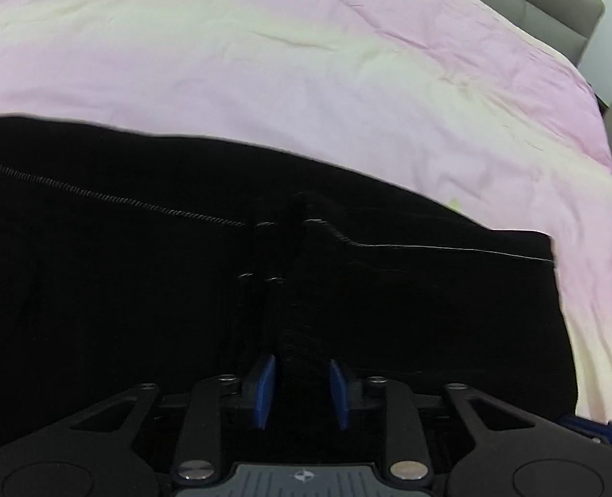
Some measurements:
How far is point <459, 106> from me, looking through this camera?
A: 0.281 m B: 0.490 m
Answer: B: 0.490 m
What's the depth of point <59, 36> in this frame?
A: 0.903 m B: 1.519 m C: 0.536 m D: 0.319 m
Answer: D: 0.319 m
What's the as-the-crow-flies distance from point <59, 36> to point <519, 161>?
A: 2.929 m B: 1.772 m C: 1.072 m D: 0.649 m
Answer: D: 0.649 m
Point <359, 109> is further than point <199, 127> by how much?
A: 0.091 m B: 0.062 m
Answer: A: 0.091 m
Depth estimate for point <523, 187>, please.
A: 0.410 m B: 0.791 m
Answer: A: 0.410 m
